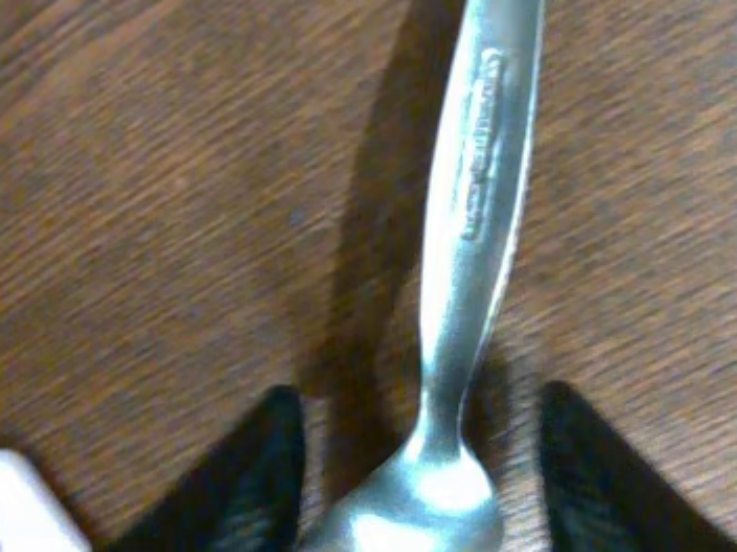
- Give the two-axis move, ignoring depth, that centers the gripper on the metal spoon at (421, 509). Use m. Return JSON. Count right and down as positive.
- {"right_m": 0.000, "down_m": 0.010}
